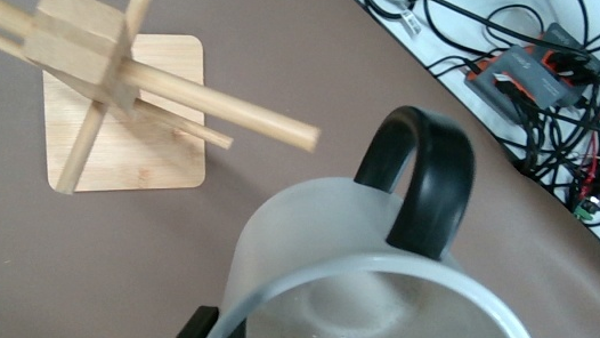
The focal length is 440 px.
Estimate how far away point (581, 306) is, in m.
0.618
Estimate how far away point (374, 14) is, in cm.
52.8
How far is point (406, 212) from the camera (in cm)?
11.2
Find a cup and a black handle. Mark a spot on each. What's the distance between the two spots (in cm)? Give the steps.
Cup: pixel (337, 238), depth ≈ 12.0 cm
Black handle: pixel (423, 231), depth ≈ 11.0 cm
Difference across the image ≈ 2.0 cm
Depth difference = 12.0 − 11.0 = 1.0 cm
Distance = √(difference across the image² + depth difference²) = √(2.0² + 1.0²) = 2.2 cm
